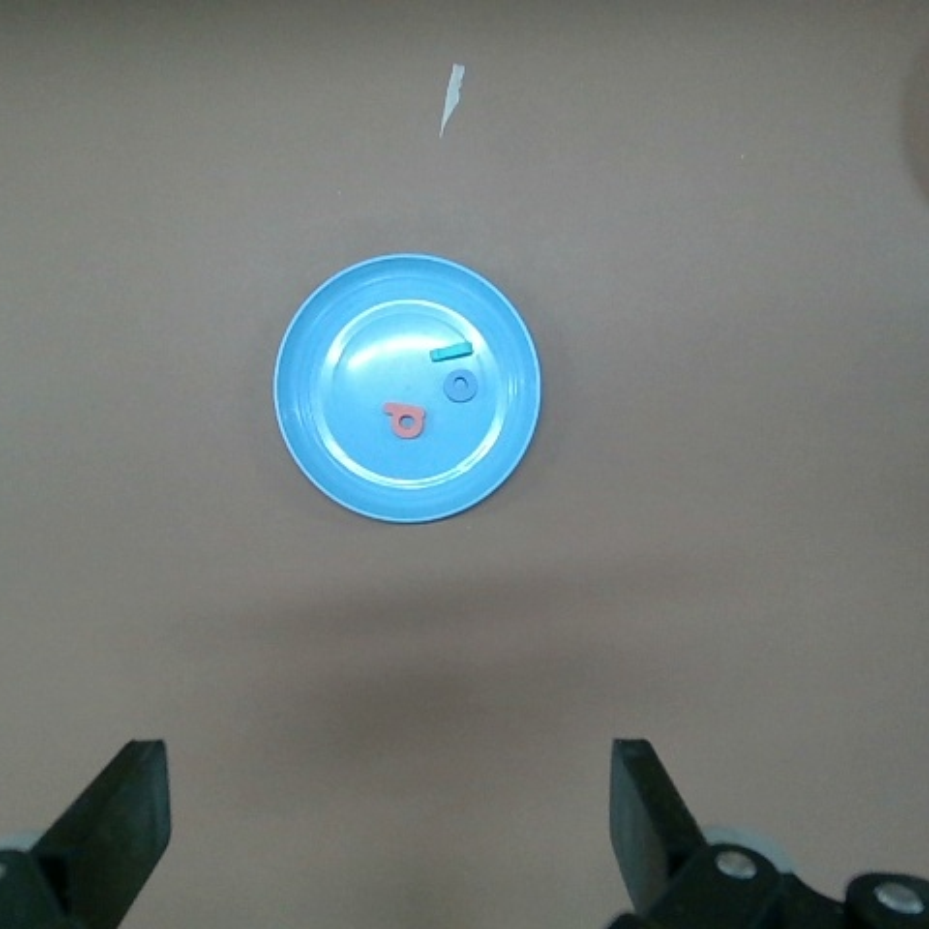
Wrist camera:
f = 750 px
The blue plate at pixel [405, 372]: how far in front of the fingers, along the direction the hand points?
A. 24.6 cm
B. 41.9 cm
B
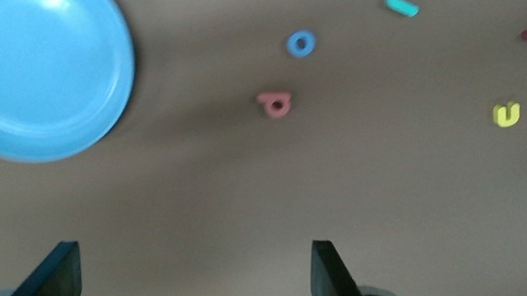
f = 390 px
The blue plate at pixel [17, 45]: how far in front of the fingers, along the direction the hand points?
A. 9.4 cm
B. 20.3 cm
B
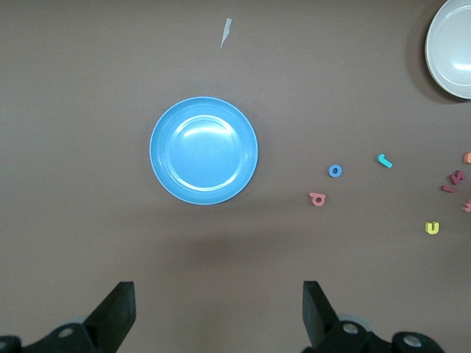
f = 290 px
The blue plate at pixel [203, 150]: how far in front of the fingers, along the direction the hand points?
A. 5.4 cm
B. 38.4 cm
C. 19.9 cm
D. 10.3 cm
B
